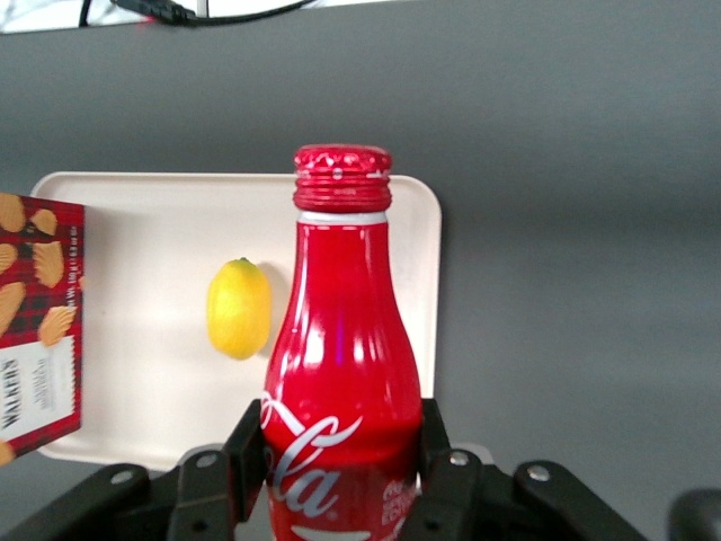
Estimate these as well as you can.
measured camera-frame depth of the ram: Not in the image
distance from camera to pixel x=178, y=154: 39.0 cm
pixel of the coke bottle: x=338, y=383
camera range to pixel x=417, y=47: 36.4 cm
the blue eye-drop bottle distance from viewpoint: Not in frame
